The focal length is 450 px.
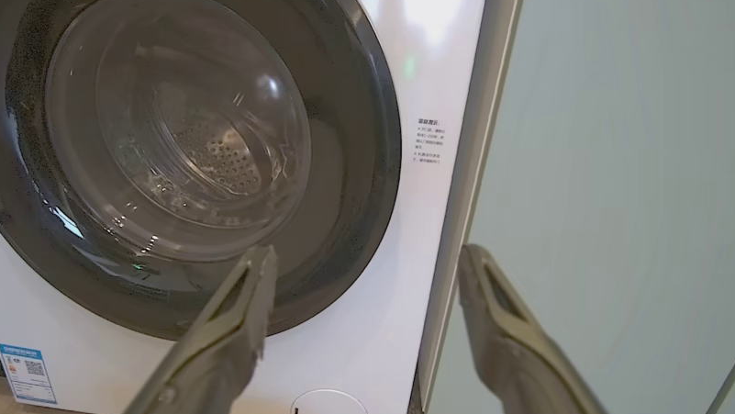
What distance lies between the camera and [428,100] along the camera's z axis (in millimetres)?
475

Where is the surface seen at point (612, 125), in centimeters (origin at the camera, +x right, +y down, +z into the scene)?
(27.4, -9.2, 50.4)

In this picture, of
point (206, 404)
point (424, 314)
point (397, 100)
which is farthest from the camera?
point (424, 314)

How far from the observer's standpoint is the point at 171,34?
46.7cm

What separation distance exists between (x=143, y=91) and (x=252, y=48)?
141mm

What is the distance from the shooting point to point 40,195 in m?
0.520

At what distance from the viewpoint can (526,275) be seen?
586mm

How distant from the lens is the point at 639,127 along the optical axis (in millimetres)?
505

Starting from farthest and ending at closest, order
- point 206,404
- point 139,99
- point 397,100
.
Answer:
point 139,99
point 397,100
point 206,404

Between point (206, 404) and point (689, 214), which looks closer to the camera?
point (206, 404)

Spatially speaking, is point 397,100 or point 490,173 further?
point 490,173

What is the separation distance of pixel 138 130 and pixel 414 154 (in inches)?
12.72

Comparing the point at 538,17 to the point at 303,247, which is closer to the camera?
the point at 538,17

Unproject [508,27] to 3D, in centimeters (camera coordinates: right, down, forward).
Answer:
(14.6, -18.5, 46.0)

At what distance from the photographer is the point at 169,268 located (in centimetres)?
55.8

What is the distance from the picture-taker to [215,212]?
0.557 meters

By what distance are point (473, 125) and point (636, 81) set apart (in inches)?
7.09

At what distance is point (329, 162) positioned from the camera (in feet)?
1.597

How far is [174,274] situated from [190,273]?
2.0cm

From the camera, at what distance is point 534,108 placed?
0.494m

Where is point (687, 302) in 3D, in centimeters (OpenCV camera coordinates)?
(42.6, 12.7, 60.6)

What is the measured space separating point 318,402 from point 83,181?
17.02 inches

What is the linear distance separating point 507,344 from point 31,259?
63.0cm
